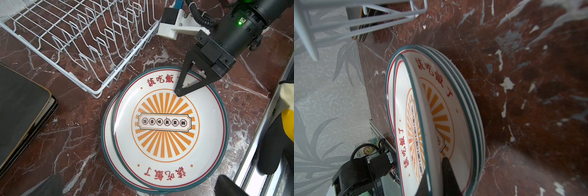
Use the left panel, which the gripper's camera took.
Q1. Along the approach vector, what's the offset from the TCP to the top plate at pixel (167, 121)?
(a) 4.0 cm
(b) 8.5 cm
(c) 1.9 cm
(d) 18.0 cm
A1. (d) 18.0 cm

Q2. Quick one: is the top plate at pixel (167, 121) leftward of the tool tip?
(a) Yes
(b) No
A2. (b) No

